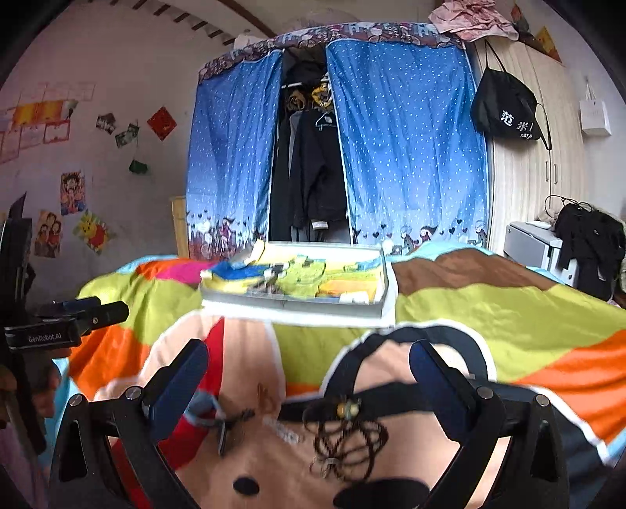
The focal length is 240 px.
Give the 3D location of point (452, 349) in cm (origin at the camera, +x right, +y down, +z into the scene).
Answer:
(21.8, 11.7, 30.7)

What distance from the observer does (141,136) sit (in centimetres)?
172.0

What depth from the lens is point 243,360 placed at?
36.0cm

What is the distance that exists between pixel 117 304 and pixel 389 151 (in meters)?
1.07

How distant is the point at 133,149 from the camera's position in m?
1.68

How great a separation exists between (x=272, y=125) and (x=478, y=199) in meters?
1.00

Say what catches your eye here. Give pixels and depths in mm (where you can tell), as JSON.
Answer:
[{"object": "dark beaded necklace", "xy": [346, 439]}, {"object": "tray", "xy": [290, 304], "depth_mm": 387}]

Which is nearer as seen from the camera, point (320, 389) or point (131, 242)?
point (320, 389)

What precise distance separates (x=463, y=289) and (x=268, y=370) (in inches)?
14.79

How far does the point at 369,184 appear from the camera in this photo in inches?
38.50

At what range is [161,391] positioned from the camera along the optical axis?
6.5 cm

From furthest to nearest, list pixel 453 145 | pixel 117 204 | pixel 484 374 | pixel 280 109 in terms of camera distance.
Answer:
pixel 117 204
pixel 280 109
pixel 453 145
pixel 484 374

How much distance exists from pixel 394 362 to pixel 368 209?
0.82 meters

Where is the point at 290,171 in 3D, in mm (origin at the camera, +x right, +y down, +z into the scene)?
(-87, -484, 1081)

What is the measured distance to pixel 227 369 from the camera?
35.4 cm

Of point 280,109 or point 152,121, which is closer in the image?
point 280,109

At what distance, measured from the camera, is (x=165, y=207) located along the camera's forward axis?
7.223 feet

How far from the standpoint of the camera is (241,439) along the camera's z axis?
24.9cm
